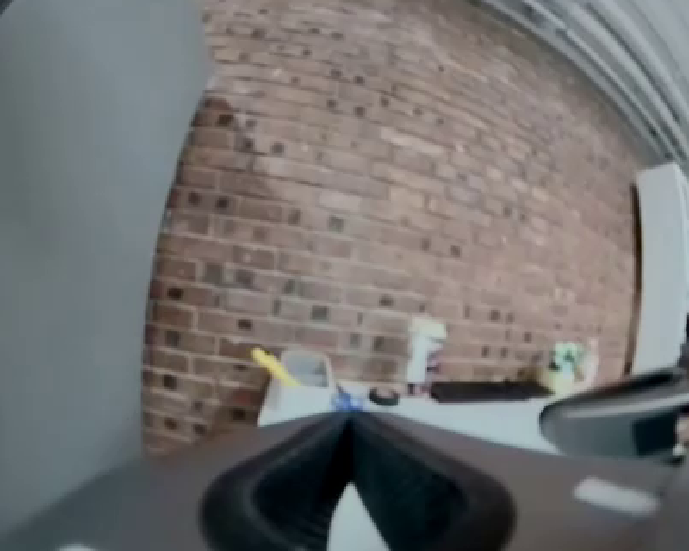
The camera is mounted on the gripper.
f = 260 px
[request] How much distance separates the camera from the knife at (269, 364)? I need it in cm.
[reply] Roughly 39.7cm from the viewpoint.
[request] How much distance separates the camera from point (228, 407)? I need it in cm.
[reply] Roughly 57.7cm from the viewpoint.
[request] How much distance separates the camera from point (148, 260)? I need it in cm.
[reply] Roughly 47.6cm from the viewpoint.
